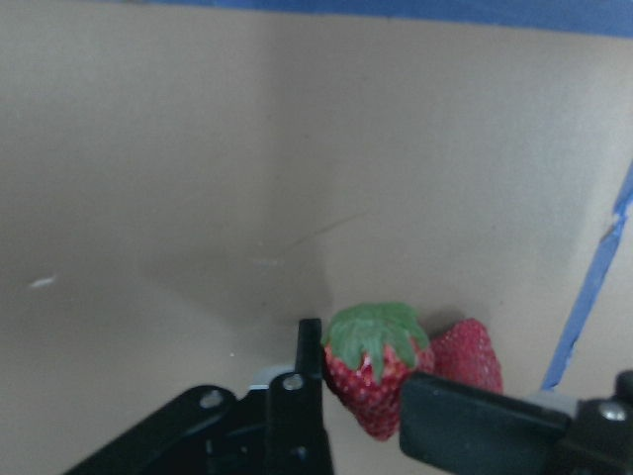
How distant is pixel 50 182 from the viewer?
11.0 centimetres

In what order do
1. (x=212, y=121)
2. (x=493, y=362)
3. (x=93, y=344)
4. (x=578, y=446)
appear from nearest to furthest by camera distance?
(x=578, y=446), (x=212, y=121), (x=93, y=344), (x=493, y=362)

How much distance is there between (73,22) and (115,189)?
0.04 m

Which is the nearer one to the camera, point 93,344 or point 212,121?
point 212,121

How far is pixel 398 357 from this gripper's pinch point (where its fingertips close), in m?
0.03

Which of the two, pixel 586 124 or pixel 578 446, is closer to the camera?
pixel 578 446

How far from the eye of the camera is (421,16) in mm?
115

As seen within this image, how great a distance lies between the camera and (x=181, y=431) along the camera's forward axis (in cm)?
9.5

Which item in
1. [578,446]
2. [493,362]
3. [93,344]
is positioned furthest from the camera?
[493,362]

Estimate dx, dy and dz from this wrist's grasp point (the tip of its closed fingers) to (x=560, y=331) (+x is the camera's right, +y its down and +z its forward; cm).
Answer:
(8.5, 0.0, 2.9)

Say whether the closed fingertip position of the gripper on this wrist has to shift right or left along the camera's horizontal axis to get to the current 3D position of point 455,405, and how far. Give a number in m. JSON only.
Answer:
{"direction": "right", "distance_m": 0.018}

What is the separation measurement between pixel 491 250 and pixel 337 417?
8.4 centimetres

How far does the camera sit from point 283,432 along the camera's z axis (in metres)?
0.09

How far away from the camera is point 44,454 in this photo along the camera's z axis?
14.8 cm

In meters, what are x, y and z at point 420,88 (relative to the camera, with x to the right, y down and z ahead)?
(0.026, -0.039, 0.124)

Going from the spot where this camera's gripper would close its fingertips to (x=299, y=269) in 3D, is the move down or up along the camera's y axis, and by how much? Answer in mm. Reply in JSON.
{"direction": "up", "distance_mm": 28}

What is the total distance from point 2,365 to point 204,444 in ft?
0.24

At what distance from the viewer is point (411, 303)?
0.16 metres

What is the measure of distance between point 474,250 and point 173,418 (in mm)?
106

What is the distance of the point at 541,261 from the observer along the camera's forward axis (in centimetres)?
16.7

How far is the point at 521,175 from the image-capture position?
0.15m

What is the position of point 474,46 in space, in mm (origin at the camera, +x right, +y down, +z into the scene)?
(40, -50, 122)

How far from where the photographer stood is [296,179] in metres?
0.13

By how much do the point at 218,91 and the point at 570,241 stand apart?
0.13 metres

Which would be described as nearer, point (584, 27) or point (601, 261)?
point (584, 27)

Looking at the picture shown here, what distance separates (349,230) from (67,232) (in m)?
0.08

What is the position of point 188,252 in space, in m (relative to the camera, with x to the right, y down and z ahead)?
(-0.038, 0.005, 0.128)
